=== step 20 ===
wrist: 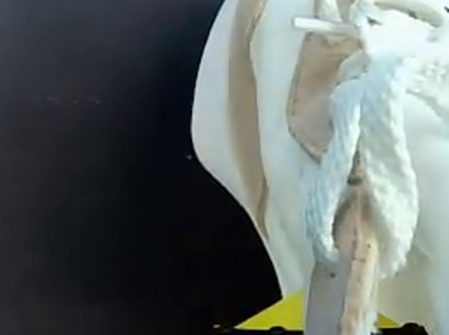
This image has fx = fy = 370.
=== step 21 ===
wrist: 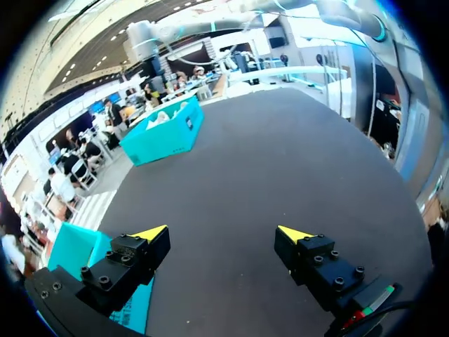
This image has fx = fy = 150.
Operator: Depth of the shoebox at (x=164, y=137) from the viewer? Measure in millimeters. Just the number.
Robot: 502
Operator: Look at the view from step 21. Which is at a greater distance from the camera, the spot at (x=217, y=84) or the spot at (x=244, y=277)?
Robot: spot at (x=217, y=84)
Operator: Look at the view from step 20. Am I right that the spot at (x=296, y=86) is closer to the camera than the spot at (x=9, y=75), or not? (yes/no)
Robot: yes
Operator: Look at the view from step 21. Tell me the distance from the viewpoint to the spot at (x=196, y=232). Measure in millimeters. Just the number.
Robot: 281
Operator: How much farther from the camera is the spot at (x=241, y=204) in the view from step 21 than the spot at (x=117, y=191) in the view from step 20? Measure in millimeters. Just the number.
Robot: 92
